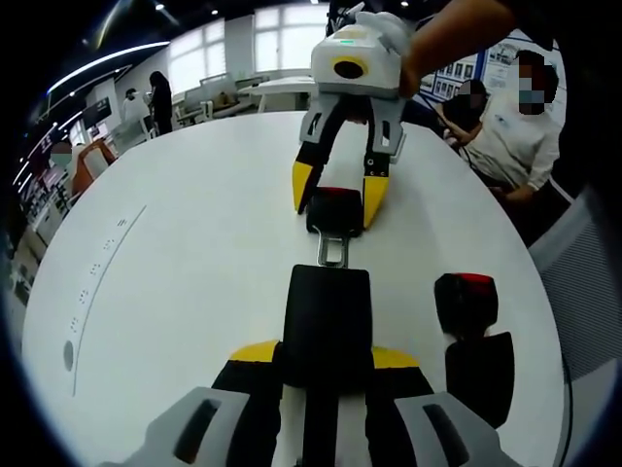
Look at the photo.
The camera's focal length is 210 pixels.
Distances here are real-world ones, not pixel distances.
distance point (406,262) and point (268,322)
About 122 millimeters

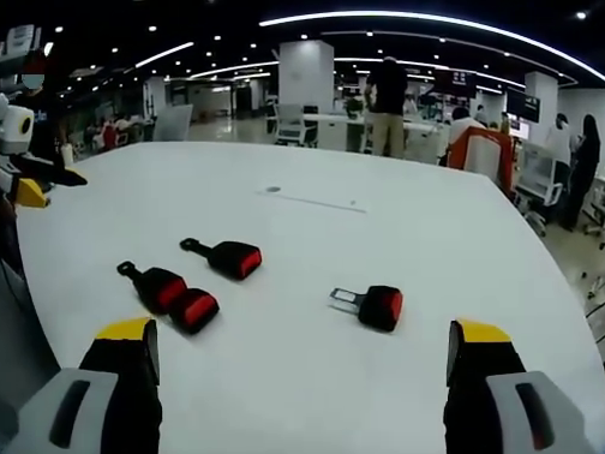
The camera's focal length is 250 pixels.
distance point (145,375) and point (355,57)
About 7215 millimeters

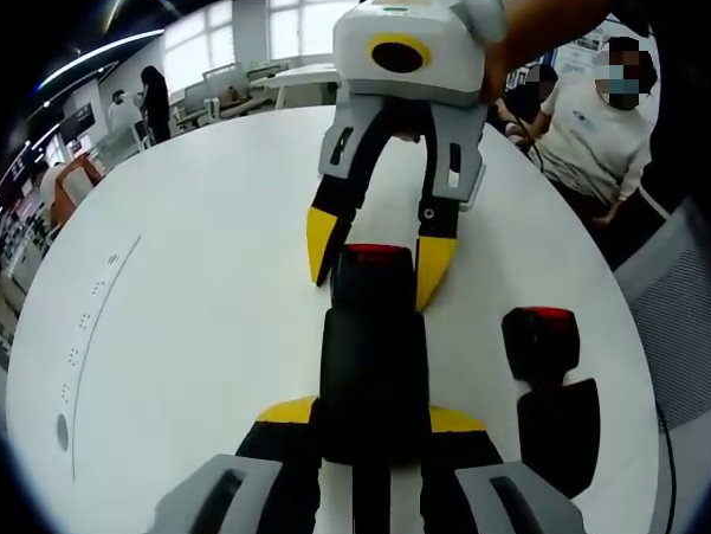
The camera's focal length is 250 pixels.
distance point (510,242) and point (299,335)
About 197 millimeters

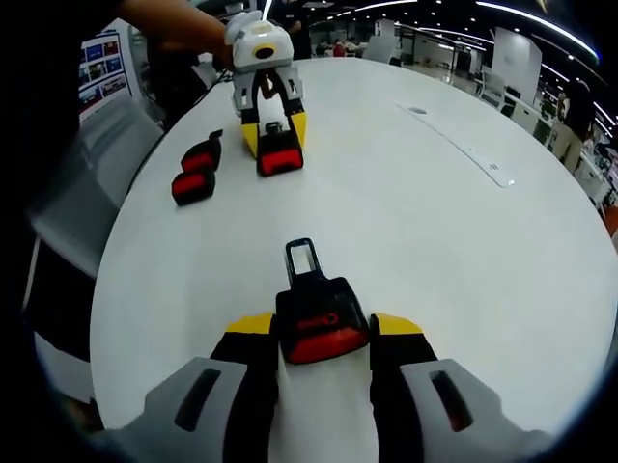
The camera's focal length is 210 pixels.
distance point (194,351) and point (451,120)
About 565 millimeters

